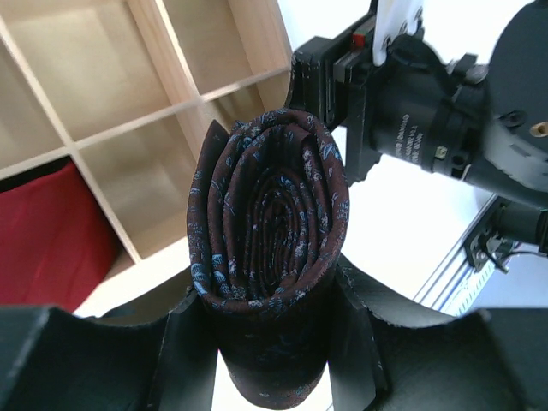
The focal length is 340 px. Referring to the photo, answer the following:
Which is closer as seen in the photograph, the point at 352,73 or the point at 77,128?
the point at 352,73

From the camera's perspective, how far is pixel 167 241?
25.4 centimetres

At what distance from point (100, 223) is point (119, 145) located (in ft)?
0.215

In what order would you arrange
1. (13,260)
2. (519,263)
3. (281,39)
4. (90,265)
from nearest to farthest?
(13,260) < (90,265) < (281,39) < (519,263)

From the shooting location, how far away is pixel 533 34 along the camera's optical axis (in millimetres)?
134

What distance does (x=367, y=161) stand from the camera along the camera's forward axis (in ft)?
0.659

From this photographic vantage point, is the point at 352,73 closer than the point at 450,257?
Yes

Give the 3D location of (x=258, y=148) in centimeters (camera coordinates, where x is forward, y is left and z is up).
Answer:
(12.2, 0.7, 2.2)

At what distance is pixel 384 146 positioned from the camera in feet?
0.621

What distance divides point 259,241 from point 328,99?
87 millimetres

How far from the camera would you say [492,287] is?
58.9cm

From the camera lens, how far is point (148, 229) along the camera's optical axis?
24.5 centimetres

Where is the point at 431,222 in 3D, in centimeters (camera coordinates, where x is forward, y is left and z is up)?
(45.3, -21.0, -1.9)

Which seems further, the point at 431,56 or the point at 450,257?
the point at 450,257

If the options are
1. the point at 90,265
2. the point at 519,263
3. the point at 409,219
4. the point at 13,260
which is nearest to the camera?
the point at 13,260

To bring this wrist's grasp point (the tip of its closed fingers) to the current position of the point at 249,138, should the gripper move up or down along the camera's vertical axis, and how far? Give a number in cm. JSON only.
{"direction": "up", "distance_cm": 4.4}

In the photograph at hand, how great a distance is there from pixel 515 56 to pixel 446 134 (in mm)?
42

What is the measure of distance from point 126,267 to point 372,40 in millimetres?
182

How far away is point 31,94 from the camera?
19.4 cm

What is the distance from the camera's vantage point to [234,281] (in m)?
0.107

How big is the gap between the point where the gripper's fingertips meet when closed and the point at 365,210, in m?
0.247

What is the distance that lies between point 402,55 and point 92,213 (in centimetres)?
18.3

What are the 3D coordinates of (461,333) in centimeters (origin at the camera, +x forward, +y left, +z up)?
(3.4, -1.9, -1.3)

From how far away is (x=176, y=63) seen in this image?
0.195m

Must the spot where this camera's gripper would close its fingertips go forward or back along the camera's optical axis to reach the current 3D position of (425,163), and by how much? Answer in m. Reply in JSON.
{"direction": "forward", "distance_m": 0.030}

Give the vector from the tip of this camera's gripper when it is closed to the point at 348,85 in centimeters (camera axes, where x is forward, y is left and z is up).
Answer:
(1.7, -3.8, 7.9)

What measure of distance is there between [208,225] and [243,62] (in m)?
0.188
